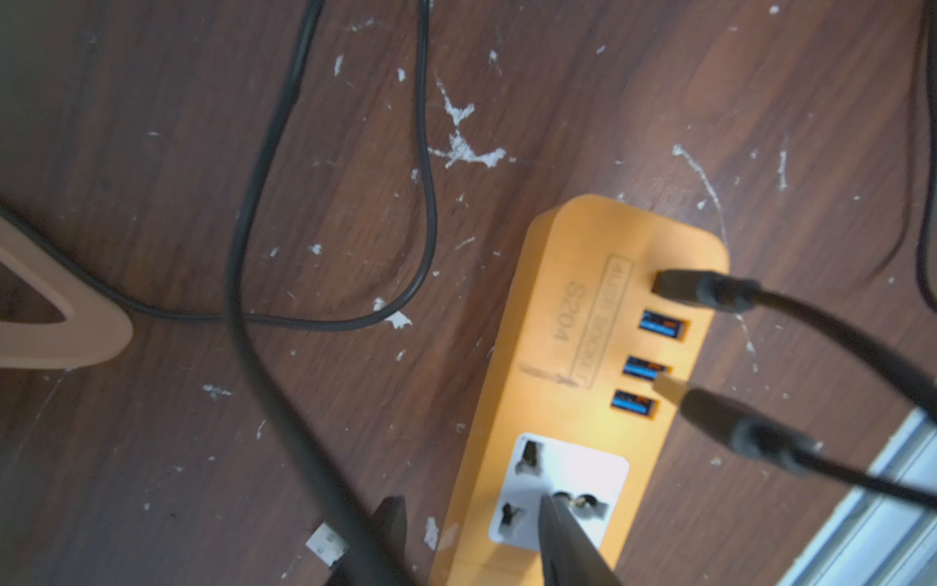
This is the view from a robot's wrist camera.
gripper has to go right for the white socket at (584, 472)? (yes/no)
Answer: yes
